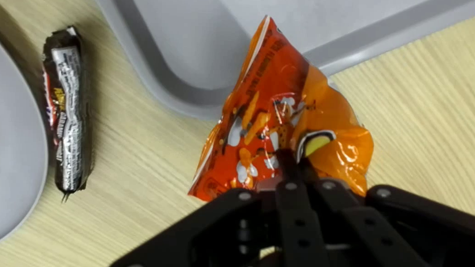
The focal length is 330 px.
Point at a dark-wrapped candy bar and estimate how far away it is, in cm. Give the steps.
Position in the image: (68, 112)
Edge pixels: (63, 29), (74, 192)
Size in pixels = sqrt((74 - 63)^2 + (192 - 29)^2) = 163 px
True size: about 12.5 cm
Depth = focal length * true size / size in pixels = 330 * 12.5 / 163 = 25.3 cm
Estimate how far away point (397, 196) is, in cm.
11.6
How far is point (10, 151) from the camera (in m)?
0.27
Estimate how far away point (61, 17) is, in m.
0.24
